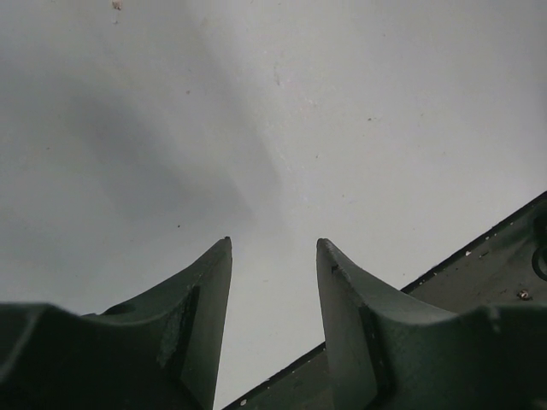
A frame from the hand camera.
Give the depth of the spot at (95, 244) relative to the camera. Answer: About 0.183m from the camera.
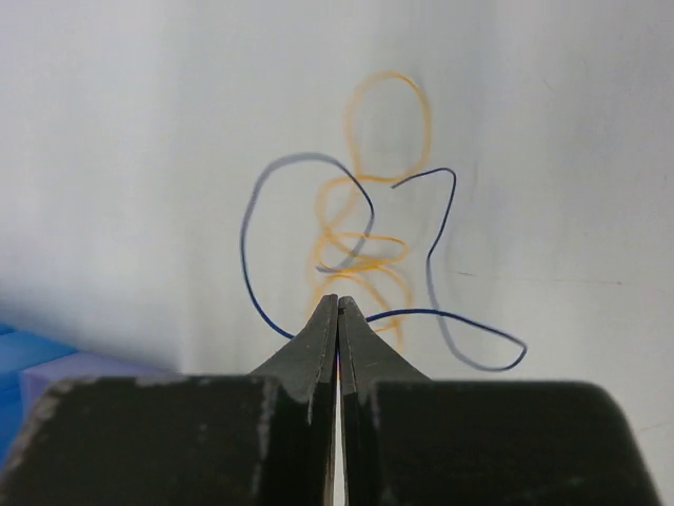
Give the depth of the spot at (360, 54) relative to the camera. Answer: About 0.336m from the camera.
